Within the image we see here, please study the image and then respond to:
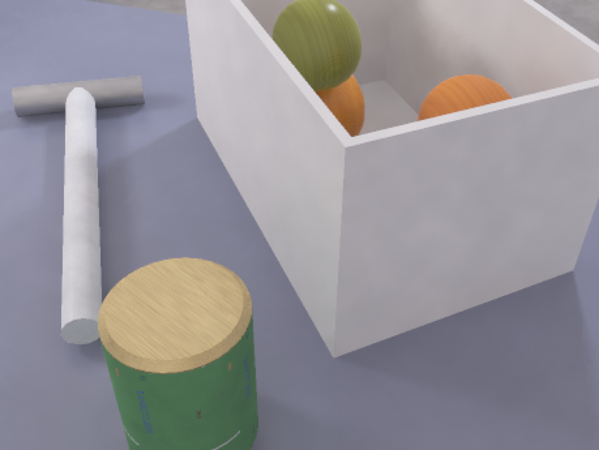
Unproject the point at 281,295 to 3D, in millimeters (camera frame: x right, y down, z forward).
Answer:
(-12, 49, 518)

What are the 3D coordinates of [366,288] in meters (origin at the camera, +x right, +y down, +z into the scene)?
(0.041, 0.039, 0.445)

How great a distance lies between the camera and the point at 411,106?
69.2 centimetres

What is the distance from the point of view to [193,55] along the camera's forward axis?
0.628 m

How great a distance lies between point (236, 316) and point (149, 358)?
0.147ft

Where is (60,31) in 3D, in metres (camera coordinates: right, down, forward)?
(-0.255, -0.208, 0.799)

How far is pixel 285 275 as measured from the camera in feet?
1.746

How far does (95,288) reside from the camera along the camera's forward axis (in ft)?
1.628

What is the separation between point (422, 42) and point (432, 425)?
35.1 centimetres

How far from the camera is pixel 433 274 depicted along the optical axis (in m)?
0.464

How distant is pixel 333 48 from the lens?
51.9 centimetres

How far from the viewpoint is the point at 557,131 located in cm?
42.3

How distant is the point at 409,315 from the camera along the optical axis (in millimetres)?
482

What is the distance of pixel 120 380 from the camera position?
14.14 inches
